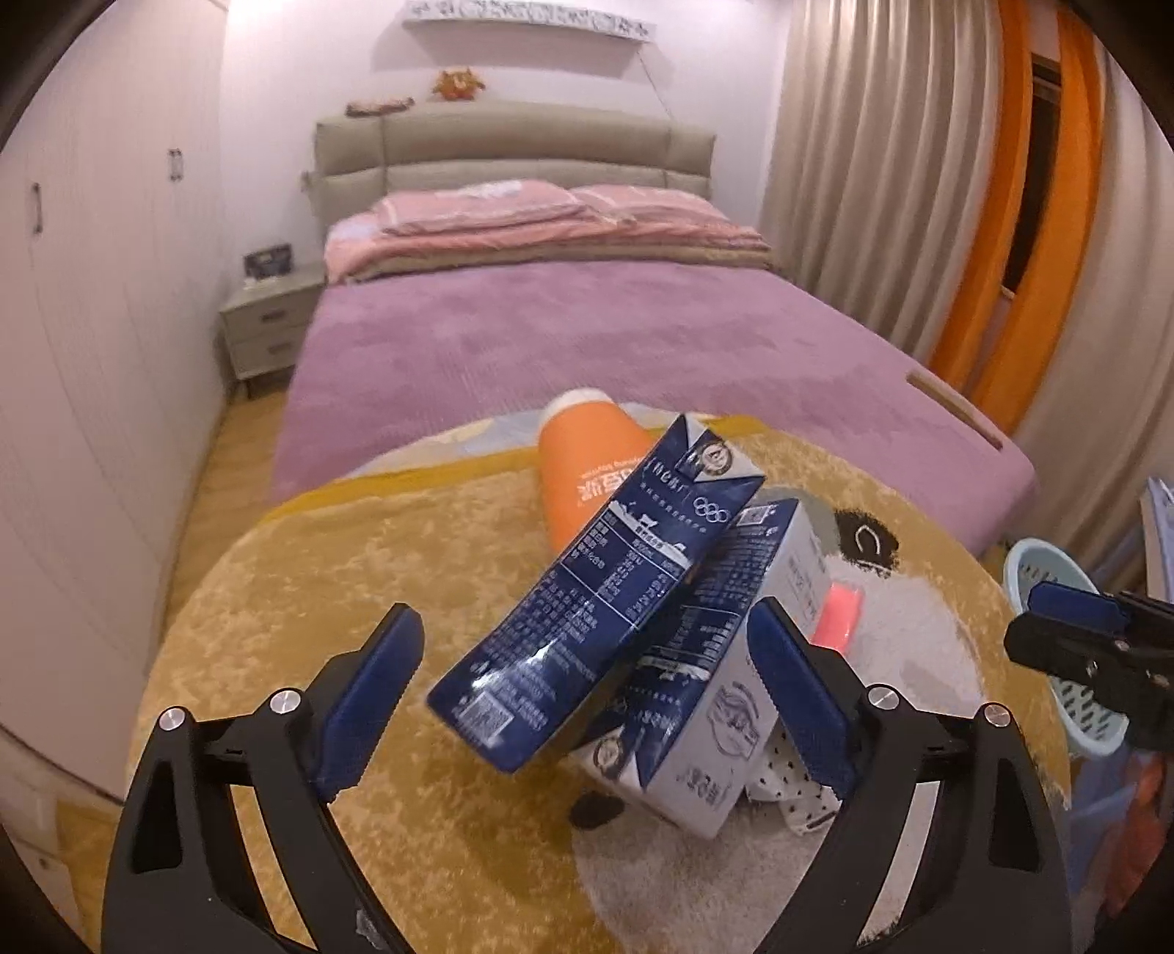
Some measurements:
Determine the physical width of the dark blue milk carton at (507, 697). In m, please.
Somewhere near 0.033 metres.

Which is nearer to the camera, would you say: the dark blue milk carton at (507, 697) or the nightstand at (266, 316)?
That would be the dark blue milk carton.

